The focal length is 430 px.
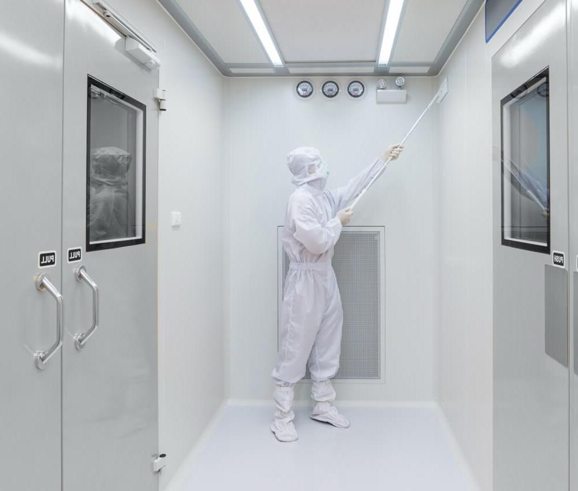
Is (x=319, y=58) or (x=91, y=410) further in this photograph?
(x=319, y=58)

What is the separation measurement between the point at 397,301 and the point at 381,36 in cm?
177

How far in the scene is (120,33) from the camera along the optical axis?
64.5 inches

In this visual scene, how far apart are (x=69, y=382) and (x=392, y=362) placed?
2339mm

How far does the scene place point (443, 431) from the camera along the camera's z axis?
273cm

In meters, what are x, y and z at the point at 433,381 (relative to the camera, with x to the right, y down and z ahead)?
(1.06, 0.99, 3.13)

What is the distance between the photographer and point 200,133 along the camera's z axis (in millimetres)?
2607

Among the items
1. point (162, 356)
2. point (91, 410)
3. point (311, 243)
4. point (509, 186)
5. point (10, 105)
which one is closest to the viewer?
point (10, 105)

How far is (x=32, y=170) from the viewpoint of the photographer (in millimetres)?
1176

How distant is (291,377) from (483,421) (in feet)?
3.82

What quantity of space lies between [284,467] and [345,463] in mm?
335

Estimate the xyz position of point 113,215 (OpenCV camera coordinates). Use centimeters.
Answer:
(-67, -11, 164)

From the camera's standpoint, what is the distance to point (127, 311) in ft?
5.64

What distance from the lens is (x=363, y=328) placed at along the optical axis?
3139mm

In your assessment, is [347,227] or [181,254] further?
[347,227]

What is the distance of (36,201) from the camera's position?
47.1 inches

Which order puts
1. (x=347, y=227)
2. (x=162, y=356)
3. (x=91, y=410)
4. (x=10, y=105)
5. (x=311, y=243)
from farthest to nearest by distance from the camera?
(x=347, y=227) > (x=311, y=243) > (x=162, y=356) > (x=91, y=410) > (x=10, y=105)

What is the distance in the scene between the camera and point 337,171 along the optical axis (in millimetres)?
3139

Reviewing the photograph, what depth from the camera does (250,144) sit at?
3170mm

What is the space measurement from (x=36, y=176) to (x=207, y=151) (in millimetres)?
1618

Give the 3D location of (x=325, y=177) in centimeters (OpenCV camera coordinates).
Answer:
(24, -45, 282)

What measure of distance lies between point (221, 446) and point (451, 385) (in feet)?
4.81

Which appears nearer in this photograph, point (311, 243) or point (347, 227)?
point (311, 243)
